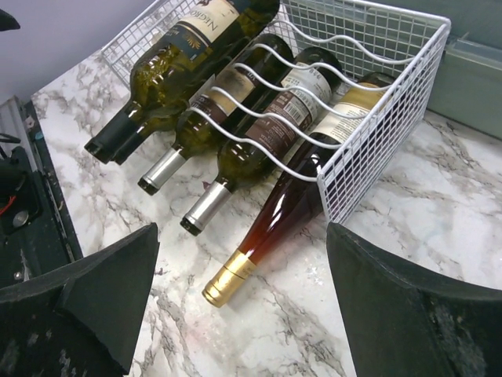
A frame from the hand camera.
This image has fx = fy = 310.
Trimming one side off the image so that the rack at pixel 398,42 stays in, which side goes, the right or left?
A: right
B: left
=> B
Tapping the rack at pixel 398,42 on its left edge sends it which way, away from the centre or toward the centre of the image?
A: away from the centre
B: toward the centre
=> A
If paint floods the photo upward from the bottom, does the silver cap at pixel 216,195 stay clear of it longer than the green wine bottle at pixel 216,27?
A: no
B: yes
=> A
